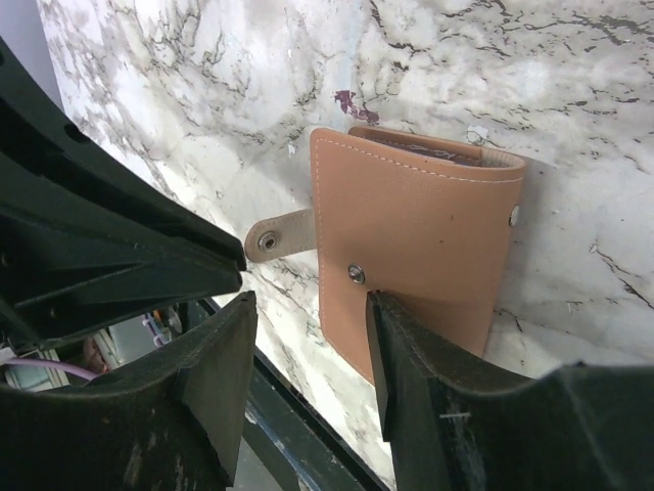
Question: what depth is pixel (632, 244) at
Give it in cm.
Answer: approximately 10.9 cm

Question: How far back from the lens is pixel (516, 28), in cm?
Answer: approximately 11.2 cm

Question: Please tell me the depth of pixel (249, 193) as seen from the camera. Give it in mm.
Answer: approximately 250 mm

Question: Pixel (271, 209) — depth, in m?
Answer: approximately 0.238 m

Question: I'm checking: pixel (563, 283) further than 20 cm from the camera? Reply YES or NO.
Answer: NO

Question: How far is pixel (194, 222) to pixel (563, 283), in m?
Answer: approximately 0.138 m

